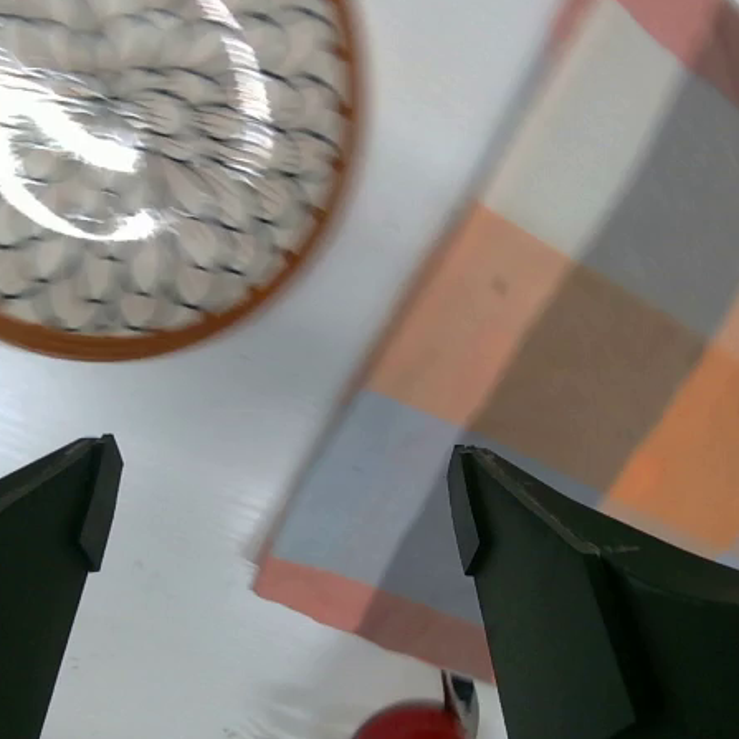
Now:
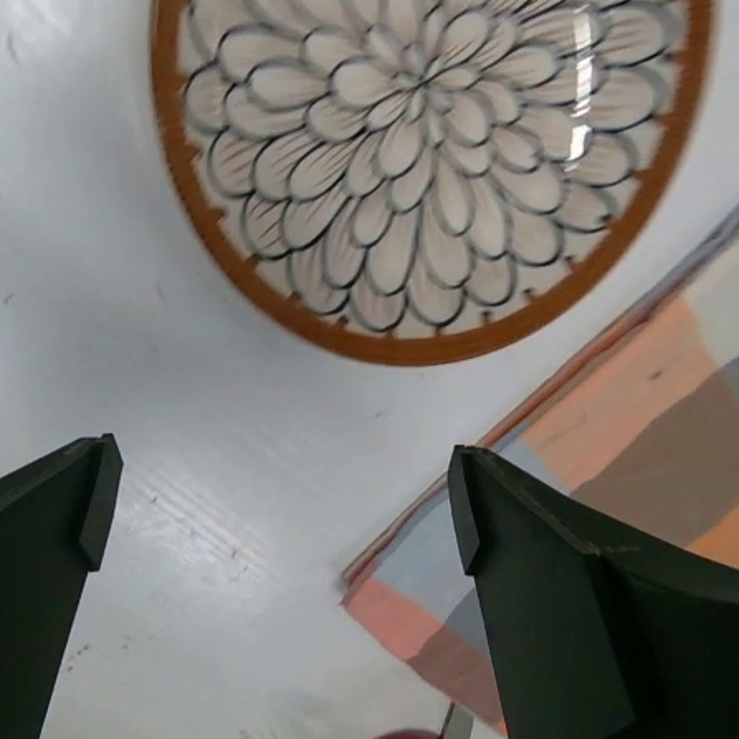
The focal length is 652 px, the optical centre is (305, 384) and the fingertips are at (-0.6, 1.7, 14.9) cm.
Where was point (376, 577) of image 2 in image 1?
[277, 555]
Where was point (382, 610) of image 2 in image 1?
[299, 587]
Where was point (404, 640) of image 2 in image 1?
[339, 612]
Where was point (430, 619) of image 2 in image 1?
[358, 586]
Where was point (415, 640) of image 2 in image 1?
[352, 610]
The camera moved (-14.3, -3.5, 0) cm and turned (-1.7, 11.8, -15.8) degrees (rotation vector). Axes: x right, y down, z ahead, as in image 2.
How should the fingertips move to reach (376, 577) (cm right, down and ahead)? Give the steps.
Same point in image 1: (277, 555)
Lens distortion: small
Without the rotation = (277, 555) rotated by (1.7, -11.8, 15.8) degrees = (97, 507)
Parallax in x = 97 - 376 = -279 px
Pixels from centre = 97 - 305 = -208 px
Depth = (focal length · move right - pixels from centre · move ahead) / parallax = (652 · (-14.3) - (-208) · 0) / (-279) = (-9323.6 - 0) / (-279) = -9323.6 / (-279) = 33.4 cm
Right of the camera = (x - centre x) · depth / focal length = (376 - 305) · 33.4 / 652 = 3.6 cm
Down from the camera = (y - centre y) · depth / focal length = (577 - 384) · 33.4 / 652 = 9.9 cm
Offset = (right, down, depth) - fingertips = (3.6, 9.9, 33.4) - (-0.6, 1.7, 14.9) = (4.2, 8.2, 18.5) cm
Would closing now pinch that exact spot? no
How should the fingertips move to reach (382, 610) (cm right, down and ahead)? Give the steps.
Same point in image 1: (299, 587)
Lens distortion: small
Without the rotation = (299, 587) rotated by (1.7, -11.8, 15.8) degrees = (110, 544)
Parallax in x = 110 - 382 = -272 px
Pixels from centre = 110 - 305 = -195 px
Depth = (focal length · move right - pixels from centre · move ahead) / parallax = (652 · (-14.3) - (-195) · 0) / (-272) = (-9323.6 - 0) / (-272) = -9323.6 / (-272) = 34.3 cm
Right of the camera = (x - centre x) · depth / focal length = (382 - 305) · 34.3 / 652 = 4.1 cm
Down from the camera = (y - centre y) · depth / focal length = (610 - 384) · 34.3 / 652 = 11.9 cm
Offset = (right, down, depth) - fingertips = (4.1, 11.9, 34.3) - (-0.6, 1.7, 14.9) = (4.7, 10.2, 19.4) cm
Would closing now pinch that exact spot? no
